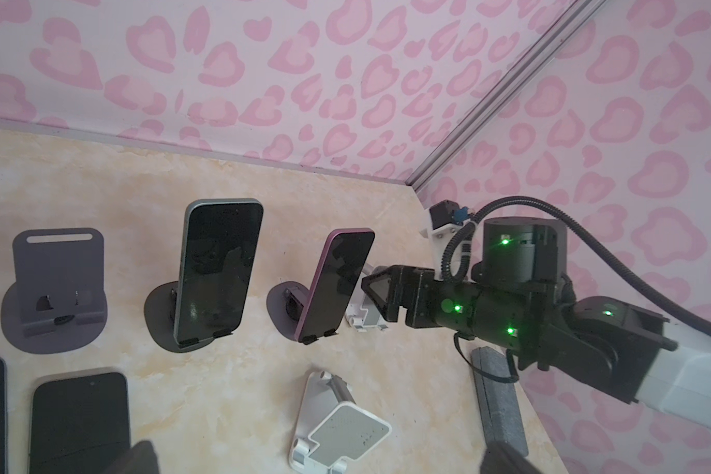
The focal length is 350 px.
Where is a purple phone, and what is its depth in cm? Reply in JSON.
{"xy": [350, 242], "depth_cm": 38.1}
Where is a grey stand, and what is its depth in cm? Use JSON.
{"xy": [54, 305], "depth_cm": 29.1}
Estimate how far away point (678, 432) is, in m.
0.562
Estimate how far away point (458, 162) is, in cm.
83.0
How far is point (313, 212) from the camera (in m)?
0.619
